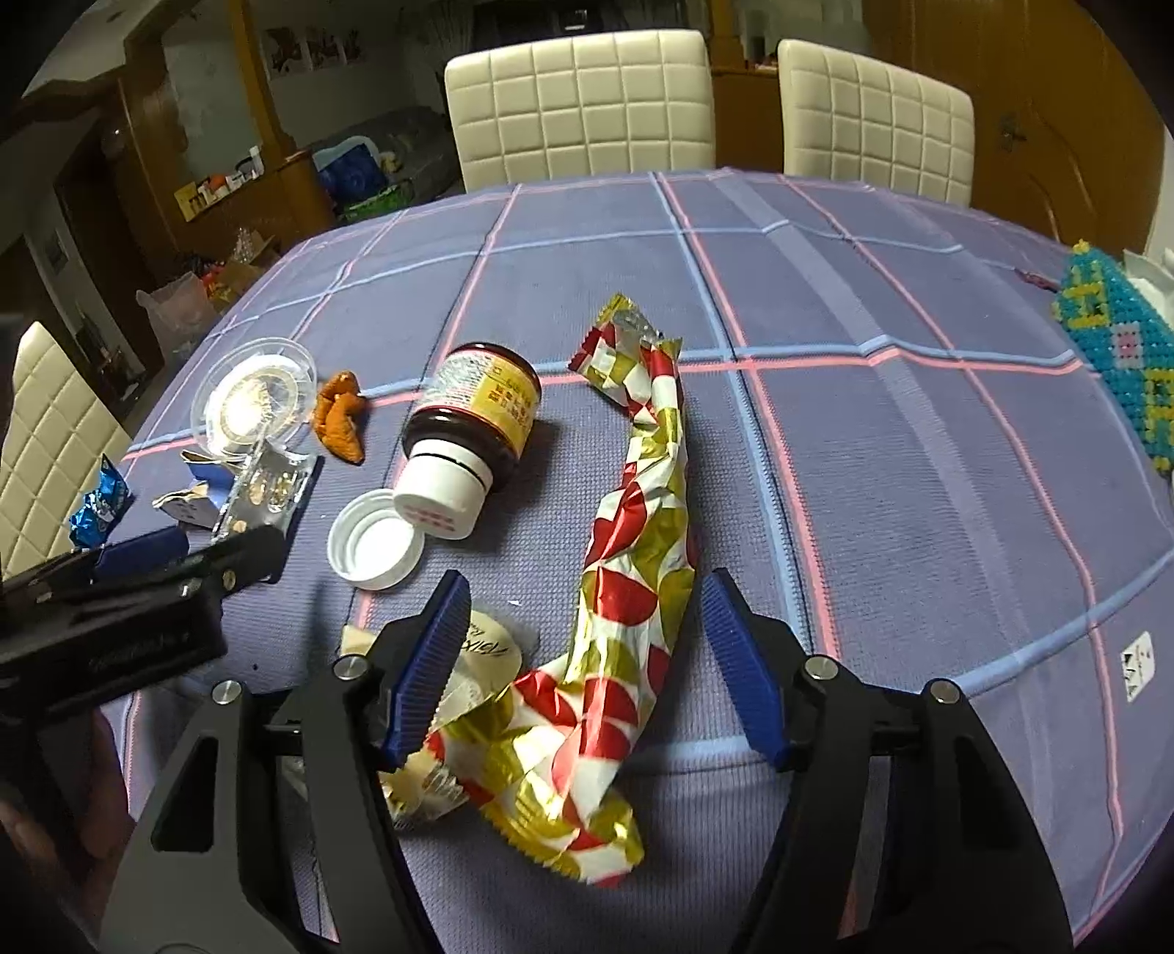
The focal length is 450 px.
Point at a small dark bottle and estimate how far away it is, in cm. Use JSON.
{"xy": [467, 432], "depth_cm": 14.5}
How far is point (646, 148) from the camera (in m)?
0.549
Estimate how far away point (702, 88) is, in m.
0.465
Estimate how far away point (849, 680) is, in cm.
6.5
